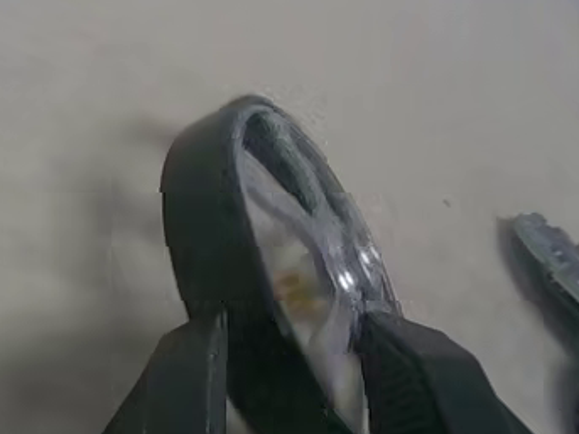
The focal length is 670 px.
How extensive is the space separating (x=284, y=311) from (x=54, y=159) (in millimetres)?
58

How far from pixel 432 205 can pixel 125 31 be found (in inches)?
4.78

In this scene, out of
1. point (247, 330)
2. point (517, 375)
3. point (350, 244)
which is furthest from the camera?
point (517, 375)

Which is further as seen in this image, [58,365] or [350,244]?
[350,244]

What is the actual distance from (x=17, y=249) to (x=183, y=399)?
0.168 feet

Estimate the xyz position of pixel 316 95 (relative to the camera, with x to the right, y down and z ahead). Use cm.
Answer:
(0.8, -3.9, 22.3)

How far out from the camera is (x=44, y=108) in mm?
132

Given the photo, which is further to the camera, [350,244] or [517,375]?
[517,375]

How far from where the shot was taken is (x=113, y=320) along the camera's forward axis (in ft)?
0.374

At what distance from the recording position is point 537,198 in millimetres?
324

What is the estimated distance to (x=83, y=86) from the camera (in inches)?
5.70

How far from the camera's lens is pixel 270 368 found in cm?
9.9

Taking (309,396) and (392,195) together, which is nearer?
(309,396)

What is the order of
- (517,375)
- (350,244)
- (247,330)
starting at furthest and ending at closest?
(517,375) → (350,244) → (247,330)

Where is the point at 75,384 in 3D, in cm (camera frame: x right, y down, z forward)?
(-3.4, 2.7, 10.2)

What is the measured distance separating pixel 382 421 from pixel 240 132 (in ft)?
0.191

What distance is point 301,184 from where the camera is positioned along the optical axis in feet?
0.469

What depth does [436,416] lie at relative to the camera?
71 mm

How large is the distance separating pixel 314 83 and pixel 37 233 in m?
0.135

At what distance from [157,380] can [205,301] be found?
2.8cm

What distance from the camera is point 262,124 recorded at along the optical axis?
0.436 ft

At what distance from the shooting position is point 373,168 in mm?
221

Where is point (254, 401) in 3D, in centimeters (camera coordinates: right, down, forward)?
(-0.5, 2.9, 10.1)
